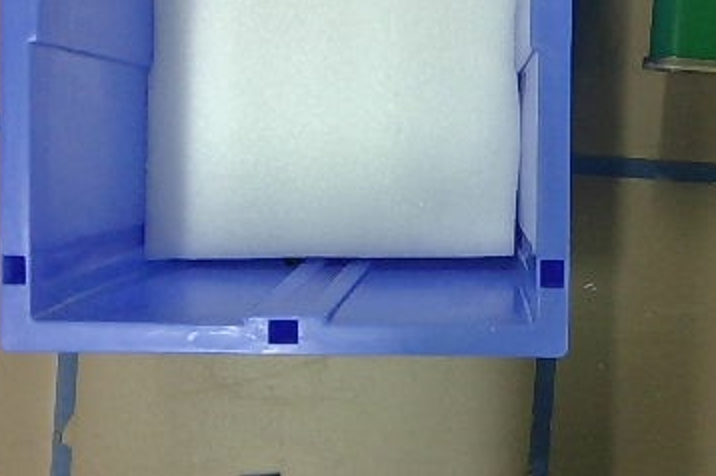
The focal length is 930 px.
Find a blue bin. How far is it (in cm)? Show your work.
Location: (81, 289)
Opposite edges: (1, 17), (571, 17)
Span in the image = 571 − 1 = 570 px
True span ≈ 20.3 cm
Distance = focal length × true span ÷ span in the image = 930 × 20.3 ÷ 570 = 33.1 cm
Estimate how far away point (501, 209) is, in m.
0.427
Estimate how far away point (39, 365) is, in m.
0.470
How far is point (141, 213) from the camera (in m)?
0.419
